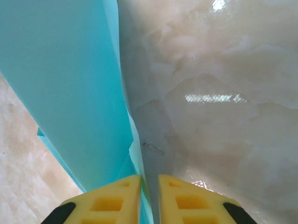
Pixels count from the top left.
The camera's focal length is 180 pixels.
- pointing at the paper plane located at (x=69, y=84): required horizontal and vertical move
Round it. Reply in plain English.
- Depth aside, aligning with the paper plane located at (x=69, y=84) needs a move of 3 centimeters left and 5 centimeters up.
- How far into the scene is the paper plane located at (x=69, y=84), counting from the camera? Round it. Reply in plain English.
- The paper plane located at (x=69, y=84) is at a depth of 8 centimeters.
